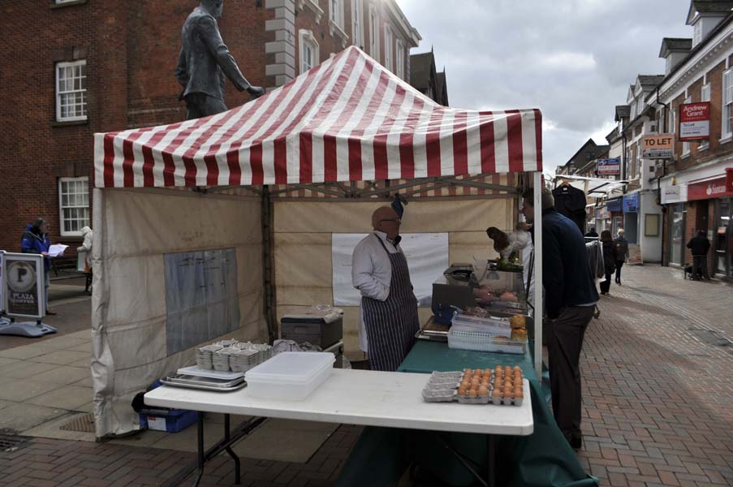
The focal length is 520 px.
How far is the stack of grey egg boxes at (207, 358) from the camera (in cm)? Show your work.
Edges: (197, 348), (221, 348)
Physical size ≈ 15.2 cm
Size in the image = 221 - 197 = 24 px
Depth = focal length × physical size / size in the image = 520 × 15.2 / 24 = 329.3 cm
